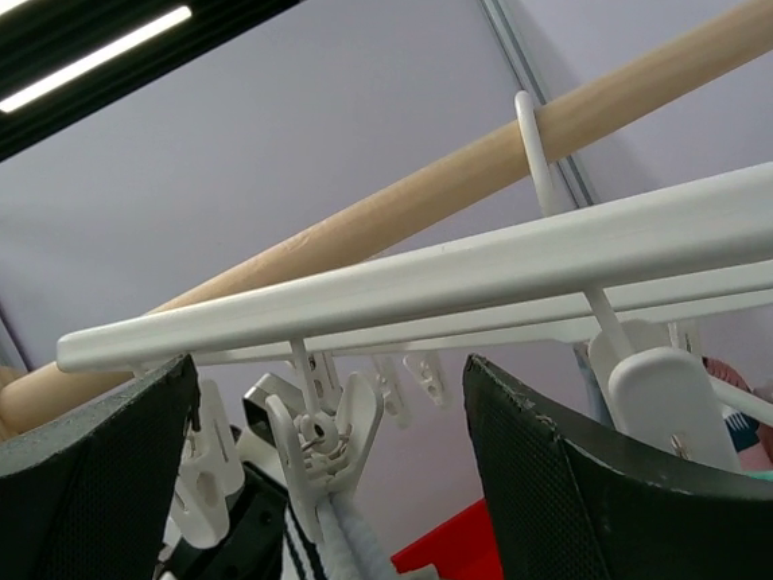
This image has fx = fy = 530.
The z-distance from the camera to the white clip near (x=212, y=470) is 0.174 m.
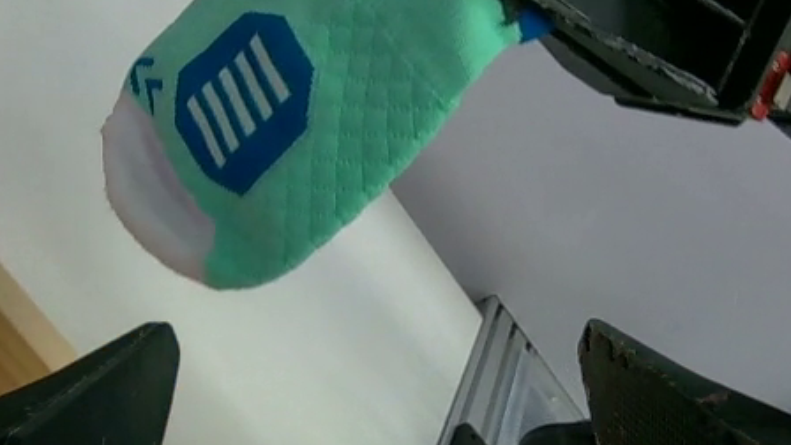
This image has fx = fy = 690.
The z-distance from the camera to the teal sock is 0.185 m.
